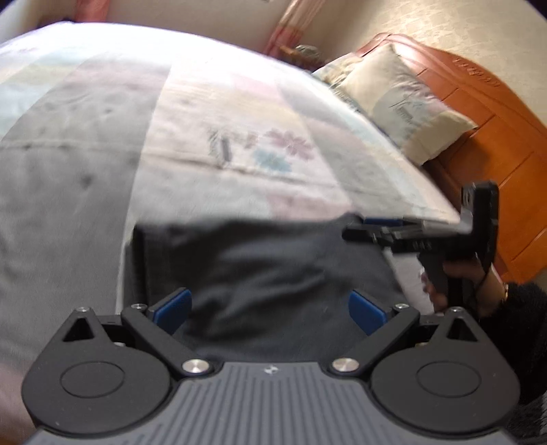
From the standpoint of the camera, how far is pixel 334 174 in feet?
1.558

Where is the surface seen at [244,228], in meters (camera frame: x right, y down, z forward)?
(-0.025, -0.003, 0.246)

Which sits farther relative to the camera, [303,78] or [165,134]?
[303,78]

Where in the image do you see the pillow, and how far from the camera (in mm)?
(400,99), 882 mm

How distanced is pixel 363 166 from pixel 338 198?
0.738 ft

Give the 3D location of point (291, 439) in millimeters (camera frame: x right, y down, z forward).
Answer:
(4, 40, 37)

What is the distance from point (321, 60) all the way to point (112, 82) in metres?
1.751

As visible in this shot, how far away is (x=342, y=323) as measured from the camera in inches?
9.34

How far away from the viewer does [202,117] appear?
406 mm

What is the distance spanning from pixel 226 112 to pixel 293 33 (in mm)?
2107

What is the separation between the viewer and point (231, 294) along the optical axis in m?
0.205

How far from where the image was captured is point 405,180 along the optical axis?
0.690 m

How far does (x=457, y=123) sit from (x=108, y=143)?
1.119 meters

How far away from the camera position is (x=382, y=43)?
127.6cm

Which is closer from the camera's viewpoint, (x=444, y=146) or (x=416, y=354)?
(x=416, y=354)

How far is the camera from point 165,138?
0.321 metres

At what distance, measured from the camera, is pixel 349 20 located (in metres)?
1.659

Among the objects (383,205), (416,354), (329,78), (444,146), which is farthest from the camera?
(329,78)
